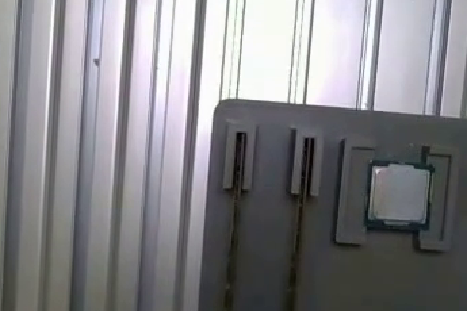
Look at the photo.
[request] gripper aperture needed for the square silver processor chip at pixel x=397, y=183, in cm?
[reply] 3.3 cm
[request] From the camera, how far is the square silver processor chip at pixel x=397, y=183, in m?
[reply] 0.292 m
